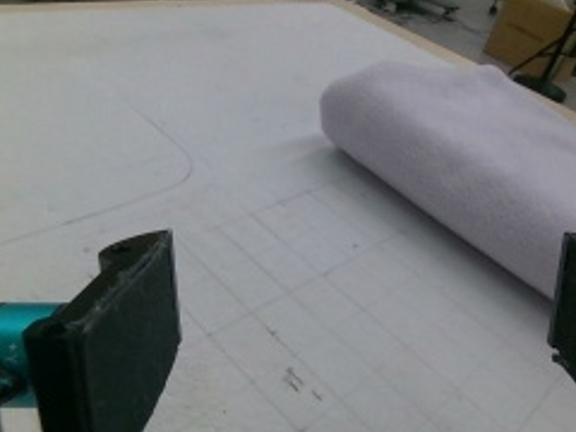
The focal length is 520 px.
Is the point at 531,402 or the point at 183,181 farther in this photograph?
the point at 183,181

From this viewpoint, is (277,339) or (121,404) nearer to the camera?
(121,404)

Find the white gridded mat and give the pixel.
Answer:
[46, 130]

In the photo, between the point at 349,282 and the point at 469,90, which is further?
the point at 469,90

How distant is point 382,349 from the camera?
0.20 m

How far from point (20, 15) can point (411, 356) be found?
0.36m

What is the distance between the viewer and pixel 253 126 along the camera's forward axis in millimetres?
320

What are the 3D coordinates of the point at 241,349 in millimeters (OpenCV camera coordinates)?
(-16, 47, 183)

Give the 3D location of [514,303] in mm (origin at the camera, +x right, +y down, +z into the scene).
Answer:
(104, 40, 232)

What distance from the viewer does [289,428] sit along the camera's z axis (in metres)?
0.16

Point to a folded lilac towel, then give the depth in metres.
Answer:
[512,176], 0.235 metres

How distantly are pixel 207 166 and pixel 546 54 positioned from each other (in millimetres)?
2800

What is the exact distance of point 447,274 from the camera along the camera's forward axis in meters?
0.24

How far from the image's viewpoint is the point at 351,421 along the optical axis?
6.63 inches

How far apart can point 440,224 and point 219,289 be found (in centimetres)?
13.1

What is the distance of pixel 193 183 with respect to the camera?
0.848ft

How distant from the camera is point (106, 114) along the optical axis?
295 millimetres

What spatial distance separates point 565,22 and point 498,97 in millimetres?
2663

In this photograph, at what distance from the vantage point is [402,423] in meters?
0.17
